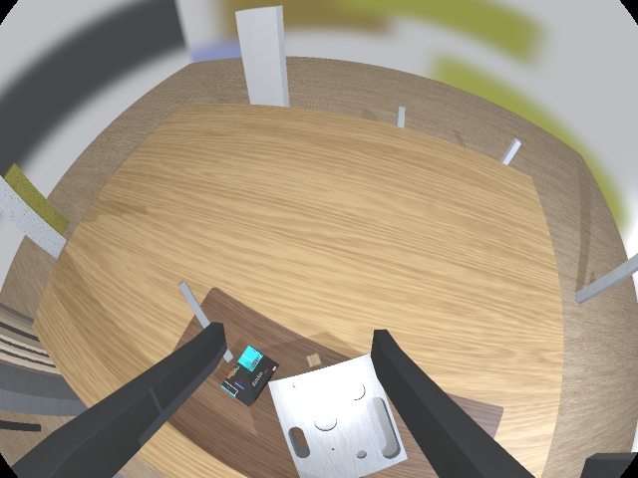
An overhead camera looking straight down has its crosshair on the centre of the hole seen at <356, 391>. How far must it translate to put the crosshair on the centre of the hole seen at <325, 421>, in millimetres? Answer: 66
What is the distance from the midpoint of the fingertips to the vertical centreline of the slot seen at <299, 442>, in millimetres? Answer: 140
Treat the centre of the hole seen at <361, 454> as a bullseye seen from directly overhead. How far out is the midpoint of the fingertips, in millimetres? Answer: 180
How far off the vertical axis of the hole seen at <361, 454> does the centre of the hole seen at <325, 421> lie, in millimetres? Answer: 83
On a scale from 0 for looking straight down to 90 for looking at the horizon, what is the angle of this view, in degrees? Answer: 30
